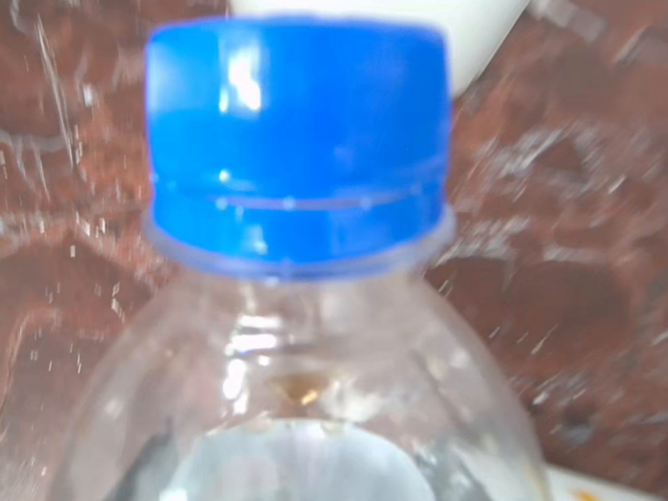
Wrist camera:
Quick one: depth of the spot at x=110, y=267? 0.303m
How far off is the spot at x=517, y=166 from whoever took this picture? 0.347m
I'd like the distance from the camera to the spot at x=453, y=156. 0.345m
